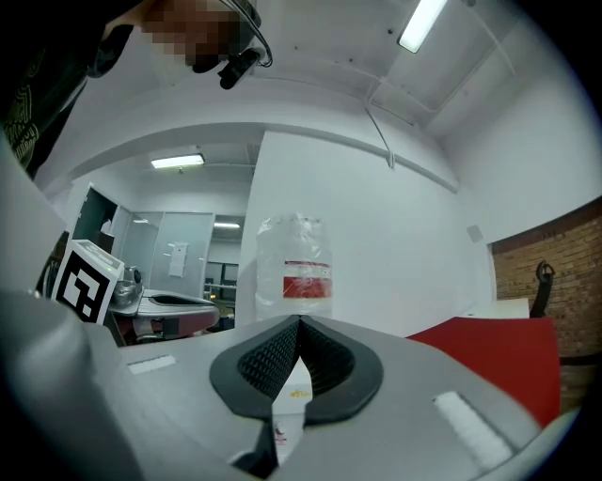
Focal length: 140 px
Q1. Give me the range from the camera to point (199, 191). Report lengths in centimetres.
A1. 231.1 cm

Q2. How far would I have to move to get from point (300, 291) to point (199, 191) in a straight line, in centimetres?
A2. 301.5 cm

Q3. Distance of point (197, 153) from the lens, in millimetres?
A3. 1568 mm

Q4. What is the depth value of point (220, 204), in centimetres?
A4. 234.2 cm

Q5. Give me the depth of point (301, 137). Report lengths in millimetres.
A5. 861 mm

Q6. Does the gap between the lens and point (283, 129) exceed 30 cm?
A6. yes

